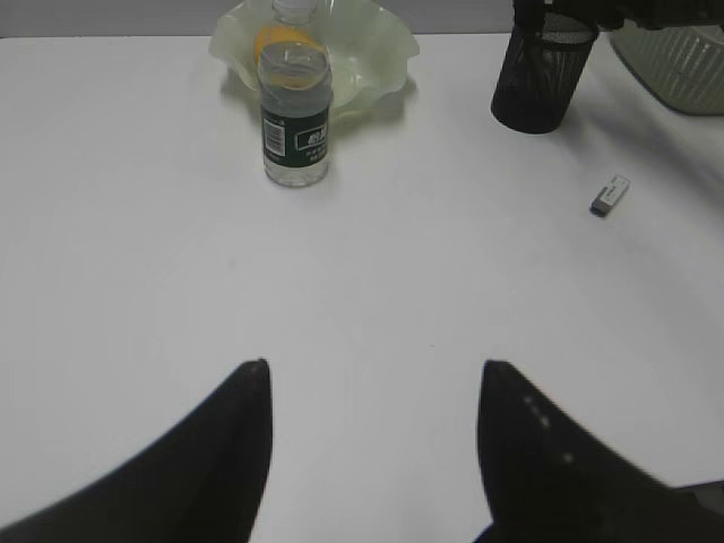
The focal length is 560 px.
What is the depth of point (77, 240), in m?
0.45
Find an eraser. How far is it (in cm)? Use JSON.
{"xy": [612, 192], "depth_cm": 51.4}
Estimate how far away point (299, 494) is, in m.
0.33
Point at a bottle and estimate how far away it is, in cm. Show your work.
Location: (295, 74)
Edge pixels: (261, 95), (331, 90)
Apparent size = √((331 − 261)² + (95 − 90)²) = 70 px
True size ≈ 5.7 cm
Distance from the camera = focal length × true size ÷ apparent size = 560 × 5.7 ÷ 70 = 45.6 cm
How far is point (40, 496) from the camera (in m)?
0.32
